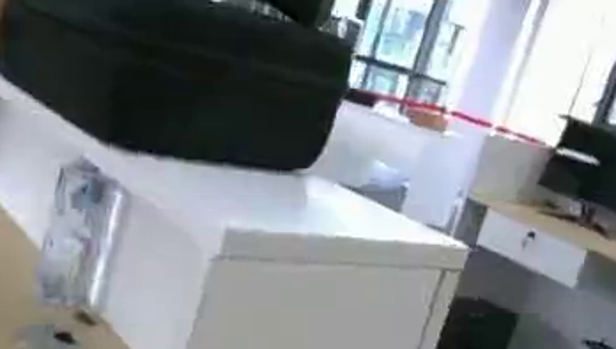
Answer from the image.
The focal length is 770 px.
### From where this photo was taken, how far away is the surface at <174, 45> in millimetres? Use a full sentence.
The camera is separated from the surface at <174, 45> by 472 mm.

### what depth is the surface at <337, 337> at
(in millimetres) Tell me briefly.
The depth of the surface at <337, 337> is 434 mm.

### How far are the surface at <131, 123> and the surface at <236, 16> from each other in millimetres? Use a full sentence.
The straight-line distance between the surface at <131, 123> and the surface at <236, 16> is 96 mm.

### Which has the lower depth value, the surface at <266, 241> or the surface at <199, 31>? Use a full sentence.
In the comparison between the surface at <266, 241> and the surface at <199, 31>, the closer to the camera is the surface at <266, 241>.

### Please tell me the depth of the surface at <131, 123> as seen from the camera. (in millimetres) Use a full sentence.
The z-distance from the camera to the surface at <131, 123> is 476 mm.

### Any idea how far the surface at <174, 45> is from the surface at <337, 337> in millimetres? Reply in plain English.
Straight-line distance, the surface at <174, 45> to the surface at <337, 337>: 203 mm.

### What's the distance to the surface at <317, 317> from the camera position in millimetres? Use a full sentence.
The surface at <317, 317> lies at roughly 422 mm from the camera.

